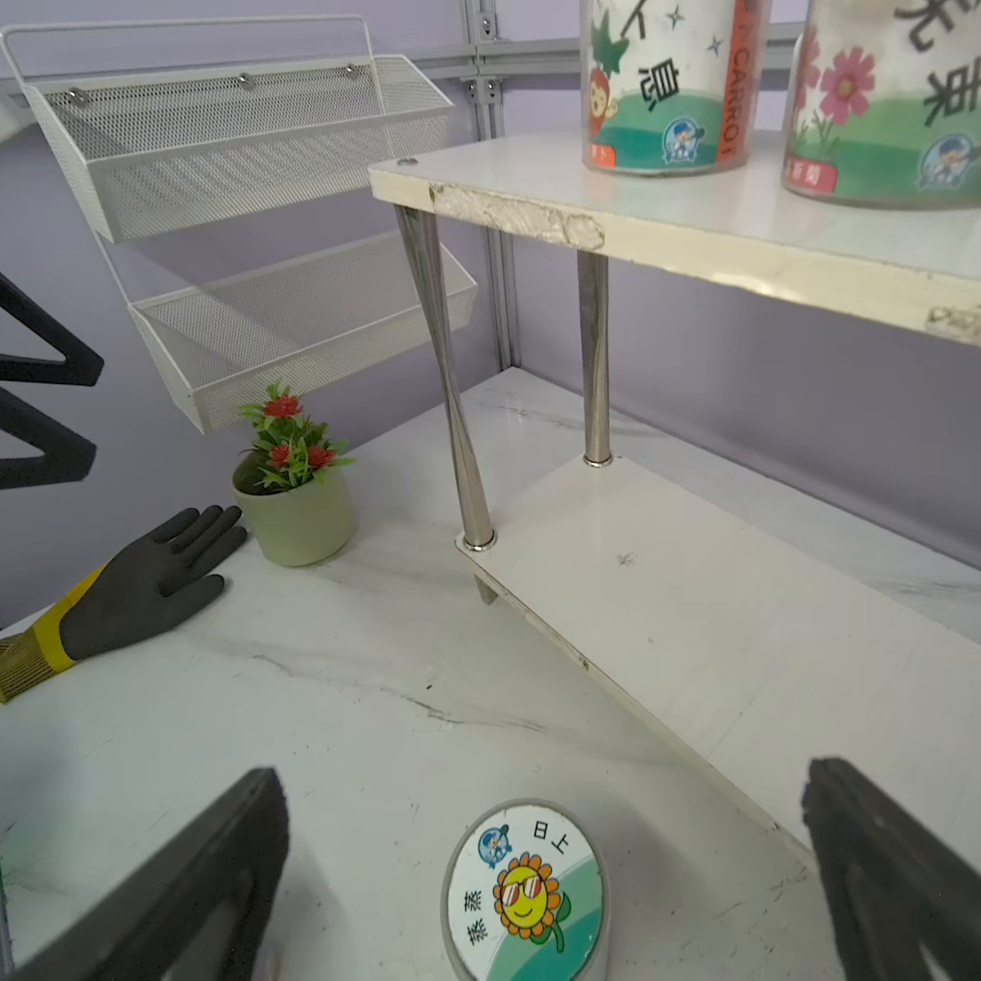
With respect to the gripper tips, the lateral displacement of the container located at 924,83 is 116 mm to the right.
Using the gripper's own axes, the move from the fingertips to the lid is 9 mm to the left, 199 mm down and 99 mm forward.
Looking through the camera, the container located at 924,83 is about 169 mm away.
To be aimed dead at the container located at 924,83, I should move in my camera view up.
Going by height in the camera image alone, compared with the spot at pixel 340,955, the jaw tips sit higher.
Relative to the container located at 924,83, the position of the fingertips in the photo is lower.
